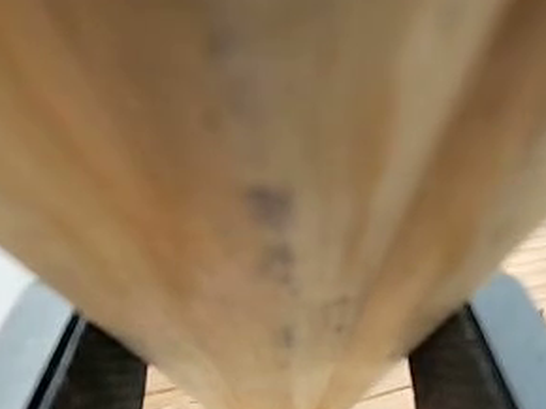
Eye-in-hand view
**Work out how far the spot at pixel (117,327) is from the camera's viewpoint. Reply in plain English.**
The spot at pixel (117,327) sits about 2.8 inches away.

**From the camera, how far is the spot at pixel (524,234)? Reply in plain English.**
That's 2.3 inches.

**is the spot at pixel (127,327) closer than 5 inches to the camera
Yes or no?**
Yes

